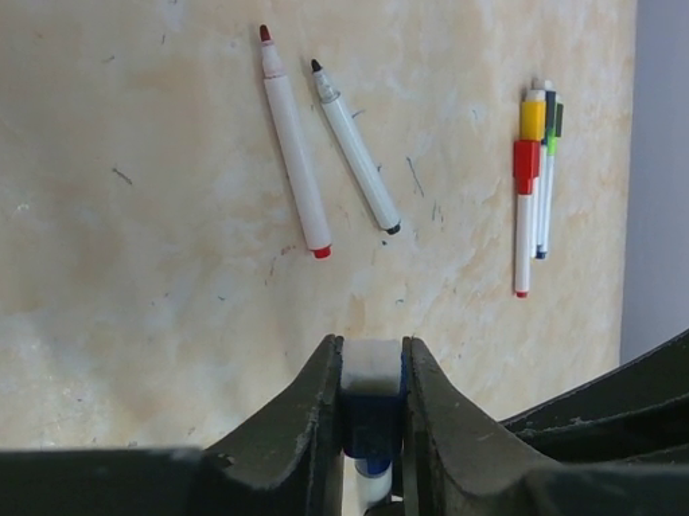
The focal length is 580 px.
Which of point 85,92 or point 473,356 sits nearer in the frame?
point 85,92

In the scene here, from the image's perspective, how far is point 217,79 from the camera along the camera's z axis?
7.69 inches

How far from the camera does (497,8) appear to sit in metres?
0.330

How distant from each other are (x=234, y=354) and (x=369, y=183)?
0.093m

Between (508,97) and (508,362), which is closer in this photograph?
(508,97)

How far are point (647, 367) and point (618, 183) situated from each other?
1.517ft

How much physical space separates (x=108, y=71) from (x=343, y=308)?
0.135m

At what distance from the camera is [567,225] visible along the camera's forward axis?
0.456 metres

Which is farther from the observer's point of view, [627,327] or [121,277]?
[627,327]

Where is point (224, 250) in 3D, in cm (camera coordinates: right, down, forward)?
(-4.2, -0.3, 20.6)

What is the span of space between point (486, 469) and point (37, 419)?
0.142 m

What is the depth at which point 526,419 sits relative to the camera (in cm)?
14.3

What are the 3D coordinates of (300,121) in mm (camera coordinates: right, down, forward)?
(-17, -53, 227)

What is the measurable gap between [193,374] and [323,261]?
2.87 inches

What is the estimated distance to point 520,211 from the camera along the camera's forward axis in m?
0.377

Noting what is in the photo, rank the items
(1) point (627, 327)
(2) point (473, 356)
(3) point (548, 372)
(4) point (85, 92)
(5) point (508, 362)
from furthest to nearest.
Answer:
(1) point (627, 327)
(3) point (548, 372)
(5) point (508, 362)
(2) point (473, 356)
(4) point (85, 92)

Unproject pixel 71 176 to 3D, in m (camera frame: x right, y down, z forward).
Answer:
(-0.075, -0.022, 0.164)

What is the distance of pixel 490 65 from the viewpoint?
332 millimetres

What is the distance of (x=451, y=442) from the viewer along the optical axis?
79mm

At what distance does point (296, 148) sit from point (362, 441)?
0.127m

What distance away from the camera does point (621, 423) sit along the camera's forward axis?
0.436 feet

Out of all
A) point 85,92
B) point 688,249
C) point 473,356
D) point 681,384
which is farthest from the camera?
point 688,249

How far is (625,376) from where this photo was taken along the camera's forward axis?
0.138 meters
